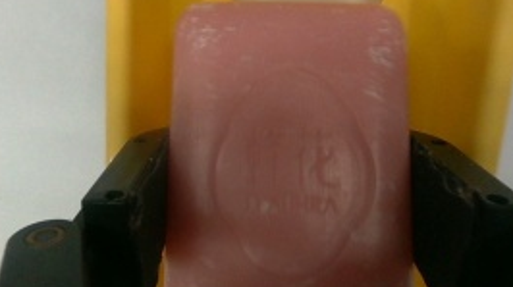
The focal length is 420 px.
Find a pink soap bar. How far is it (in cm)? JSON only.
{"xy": [292, 180], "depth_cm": 7.9}
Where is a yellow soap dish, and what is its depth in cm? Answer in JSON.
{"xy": [448, 27], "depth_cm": 10.4}
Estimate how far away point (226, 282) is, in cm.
8.1
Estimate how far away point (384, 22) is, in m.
0.08
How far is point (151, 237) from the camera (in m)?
0.07
